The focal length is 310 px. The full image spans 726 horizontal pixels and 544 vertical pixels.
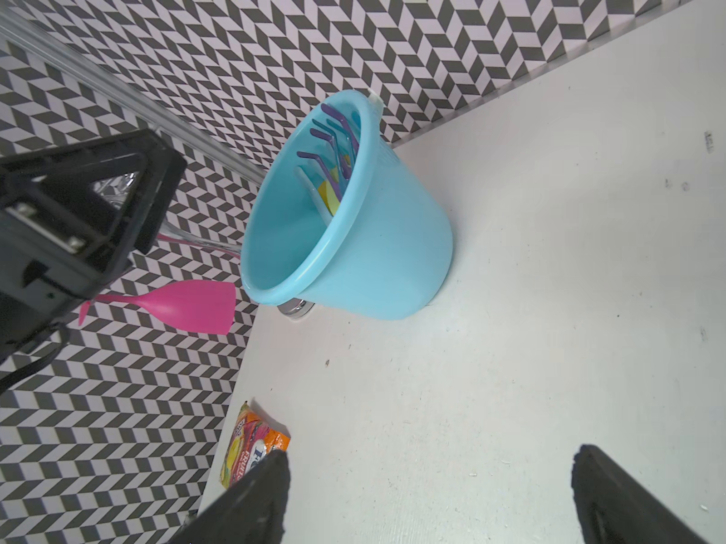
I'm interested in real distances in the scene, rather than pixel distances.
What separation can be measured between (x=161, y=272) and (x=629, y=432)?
0.789 meters

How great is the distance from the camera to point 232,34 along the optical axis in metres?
0.499

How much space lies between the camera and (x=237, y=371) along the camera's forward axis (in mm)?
745

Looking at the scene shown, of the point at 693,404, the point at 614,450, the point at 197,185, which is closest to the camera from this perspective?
the point at 693,404

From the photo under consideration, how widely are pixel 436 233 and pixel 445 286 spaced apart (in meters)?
0.066

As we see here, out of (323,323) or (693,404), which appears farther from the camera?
(323,323)

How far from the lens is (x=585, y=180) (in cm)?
28.3

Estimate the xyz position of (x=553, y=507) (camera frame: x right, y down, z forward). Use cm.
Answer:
(15.2, 17.6, 21.6)

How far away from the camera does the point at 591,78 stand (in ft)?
1.039

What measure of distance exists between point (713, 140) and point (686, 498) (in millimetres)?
263

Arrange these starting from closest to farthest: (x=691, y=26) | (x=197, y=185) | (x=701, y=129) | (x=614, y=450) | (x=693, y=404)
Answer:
(x=693, y=404)
(x=614, y=450)
(x=701, y=129)
(x=691, y=26)
(x=197, y=185)

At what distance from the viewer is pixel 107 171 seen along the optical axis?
0.207 metres

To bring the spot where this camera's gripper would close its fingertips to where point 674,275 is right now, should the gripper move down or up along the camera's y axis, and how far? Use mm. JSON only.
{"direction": "up", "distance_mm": 52}

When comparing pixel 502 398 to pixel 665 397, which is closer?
pixel 665 397

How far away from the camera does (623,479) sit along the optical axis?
0.063 m

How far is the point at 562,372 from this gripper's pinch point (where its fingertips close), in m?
0.220

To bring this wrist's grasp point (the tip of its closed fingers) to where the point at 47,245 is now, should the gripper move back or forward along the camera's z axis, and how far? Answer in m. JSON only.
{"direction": "forward", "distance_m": 0.095}

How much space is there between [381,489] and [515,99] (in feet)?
1.581

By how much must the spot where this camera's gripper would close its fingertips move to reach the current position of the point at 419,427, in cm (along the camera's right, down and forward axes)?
(4.5, 10.8, 23.6)

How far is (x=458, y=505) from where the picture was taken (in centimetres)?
27.0

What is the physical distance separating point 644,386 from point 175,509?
0.837 metres

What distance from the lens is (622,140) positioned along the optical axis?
0.271m

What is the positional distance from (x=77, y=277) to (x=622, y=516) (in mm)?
253

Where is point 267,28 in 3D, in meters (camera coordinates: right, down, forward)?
(-0.131, -0.323, 0.472)

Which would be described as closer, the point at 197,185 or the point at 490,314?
the point at 490,314

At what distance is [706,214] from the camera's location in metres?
0.204

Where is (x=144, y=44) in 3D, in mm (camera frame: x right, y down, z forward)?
(-347, -343, 570)
